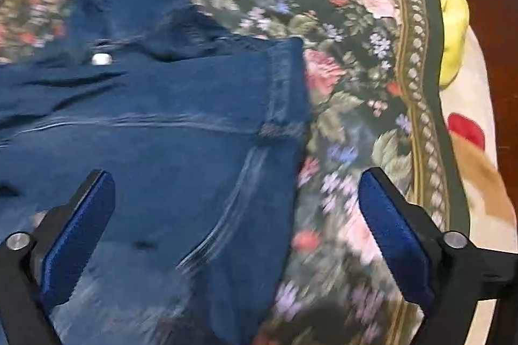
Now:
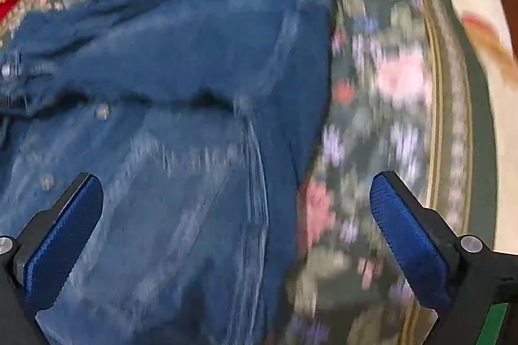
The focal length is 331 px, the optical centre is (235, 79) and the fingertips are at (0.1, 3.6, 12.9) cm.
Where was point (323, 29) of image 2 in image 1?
[290, 166]
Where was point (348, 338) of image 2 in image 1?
out of view
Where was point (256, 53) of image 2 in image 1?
[209, 196]
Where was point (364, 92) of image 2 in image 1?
[331, 240]
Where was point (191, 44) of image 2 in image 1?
[137, 161]
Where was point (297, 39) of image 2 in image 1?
[259, 186]
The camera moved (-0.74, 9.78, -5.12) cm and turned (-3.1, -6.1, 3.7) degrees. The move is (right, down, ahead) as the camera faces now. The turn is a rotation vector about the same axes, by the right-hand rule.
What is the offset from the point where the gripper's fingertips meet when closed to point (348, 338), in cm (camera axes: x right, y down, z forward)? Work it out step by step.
Same point in image 1: out of view, so can't triangulate
Estimated depth ≈ 15.0 cm
Right of the camera ≈ 7.1 cm
Down from the camera ≈ 16.3 cm
From the fingertips = (right, down, depth) - fingertips = (7.1, 16.3, 15.0) - (0.1, 3.6, 12.9) = (7.0, 12.7, 2.1) cm
Would closing now pinch that exact spot? no
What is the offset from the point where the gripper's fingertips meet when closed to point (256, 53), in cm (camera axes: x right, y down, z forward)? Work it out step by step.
Same point in image 1: (209, 196)
Lens distortion: small
Corrected for the turn = (209, 196) rotated by (3.1, 6.1, -3.7) degrees = (251, 176)
Disparity in y = 176 - 53 = 123 px
Pixels from centre = 176 - 79 = 97 px
Depth = (focal length × move down - pixels from centre × move ahead) / disparity = (331 × 9.78 - 97 × (-5.12)) / 123 = (3237.18 - (-496.64)) / 123 = 3733.82 / 123 = 30.4 cm
Right of the camera = (x - centre x) × depth / focal length = (256 - 235) × 30.4 / 331 = 1.9 cm
Down from the camera = (y - centre y) × depth / focal length = (53 - 79) × 30.4 / 331 = -2.4 cm
From the fingertips = (right, down, depth) - fingertips = (1.9, -2.4, 30.4) - (0.1, 3.6, 12.9) = (1.8, -6.0, 17.5) cm
Would closing now pinch that exact spot? no
